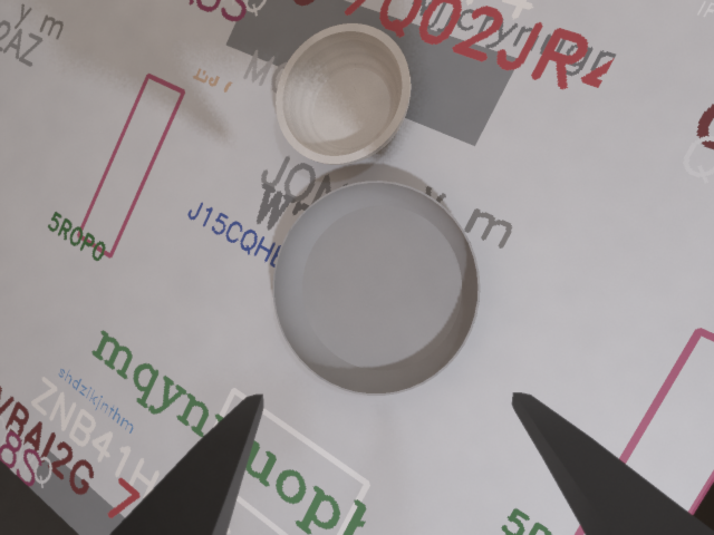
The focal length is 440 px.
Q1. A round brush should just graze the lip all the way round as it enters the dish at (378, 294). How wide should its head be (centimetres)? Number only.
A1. 11.7

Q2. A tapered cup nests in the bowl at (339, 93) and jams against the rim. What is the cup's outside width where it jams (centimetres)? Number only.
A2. 7.2

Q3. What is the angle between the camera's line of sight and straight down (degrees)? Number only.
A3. 18

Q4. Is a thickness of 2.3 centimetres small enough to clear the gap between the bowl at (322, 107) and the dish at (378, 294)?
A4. nope

